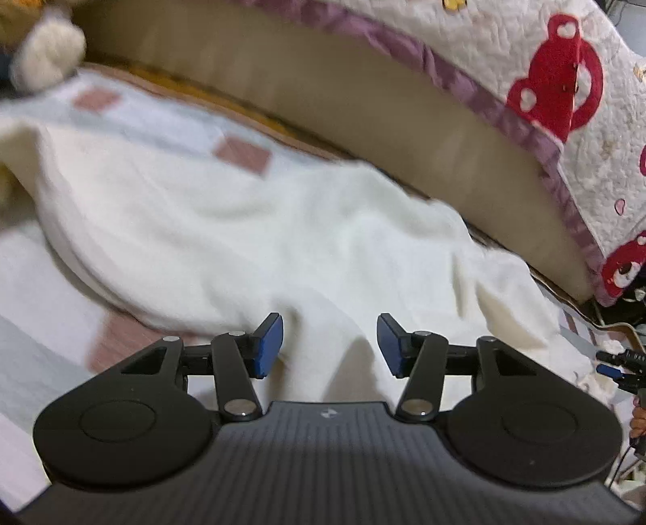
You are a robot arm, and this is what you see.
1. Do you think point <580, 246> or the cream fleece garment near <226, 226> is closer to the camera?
cream fleece garment near <226, 226>
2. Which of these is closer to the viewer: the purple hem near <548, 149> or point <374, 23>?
point <374, 23>
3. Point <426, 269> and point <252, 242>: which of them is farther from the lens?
point <426, 269>
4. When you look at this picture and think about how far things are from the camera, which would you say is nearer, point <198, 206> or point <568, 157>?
point <198, 206>
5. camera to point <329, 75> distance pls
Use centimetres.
40.7
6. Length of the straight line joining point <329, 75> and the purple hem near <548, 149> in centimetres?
37.0
